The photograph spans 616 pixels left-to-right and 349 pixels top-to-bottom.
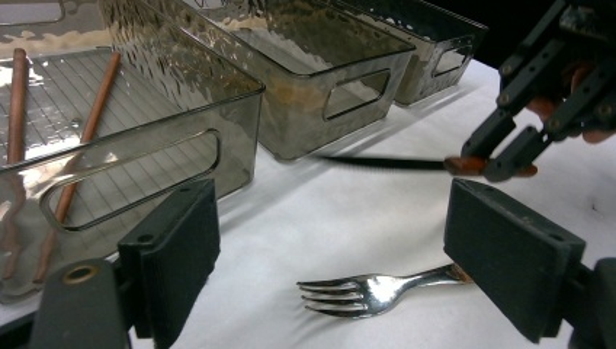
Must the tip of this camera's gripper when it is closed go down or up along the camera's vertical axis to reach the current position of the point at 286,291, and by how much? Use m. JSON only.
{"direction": "down", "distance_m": 0.057}

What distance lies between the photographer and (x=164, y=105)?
0.915 ft

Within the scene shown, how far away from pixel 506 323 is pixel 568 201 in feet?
0.558

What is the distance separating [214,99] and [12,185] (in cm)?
13.3

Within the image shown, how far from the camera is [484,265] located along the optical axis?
7.9 cm

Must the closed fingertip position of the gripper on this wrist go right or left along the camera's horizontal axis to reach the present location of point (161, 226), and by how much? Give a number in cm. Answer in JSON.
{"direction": "left", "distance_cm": 4.3}

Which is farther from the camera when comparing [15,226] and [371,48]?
[371,48]

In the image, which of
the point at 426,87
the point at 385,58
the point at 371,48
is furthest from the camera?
the point at 426,87

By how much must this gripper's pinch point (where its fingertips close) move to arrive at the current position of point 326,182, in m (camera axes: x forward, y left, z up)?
(0.134, -0.005, 0.002)

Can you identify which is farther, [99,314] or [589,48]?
[589,48]

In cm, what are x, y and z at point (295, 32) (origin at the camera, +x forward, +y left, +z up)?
(39.8, 1.6, 18.0)

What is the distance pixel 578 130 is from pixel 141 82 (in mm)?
342

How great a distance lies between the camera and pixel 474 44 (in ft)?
1.278

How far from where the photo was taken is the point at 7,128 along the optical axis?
224 mm

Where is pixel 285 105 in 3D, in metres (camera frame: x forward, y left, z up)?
(0.221, 0.016, 0.049)

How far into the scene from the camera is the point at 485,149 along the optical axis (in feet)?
0.688

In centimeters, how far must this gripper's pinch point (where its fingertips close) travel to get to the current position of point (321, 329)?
8.8

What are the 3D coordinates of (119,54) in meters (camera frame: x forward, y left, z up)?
(0.320, 0.192, 0.123)

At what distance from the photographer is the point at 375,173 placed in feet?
0.874

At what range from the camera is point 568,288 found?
6.1cm

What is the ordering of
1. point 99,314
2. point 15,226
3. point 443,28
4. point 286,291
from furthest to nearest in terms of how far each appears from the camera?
1. point 443,28
2. point 286,291
3. point 15,226
4. point 99,314

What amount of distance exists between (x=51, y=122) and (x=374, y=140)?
26.6 cm

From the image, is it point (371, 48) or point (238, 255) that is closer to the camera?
point (238, 255)

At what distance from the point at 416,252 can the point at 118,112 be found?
25.7 cm

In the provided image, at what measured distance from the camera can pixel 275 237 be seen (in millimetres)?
201

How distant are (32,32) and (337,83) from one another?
29.6 centimetres

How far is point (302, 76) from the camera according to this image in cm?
20.4
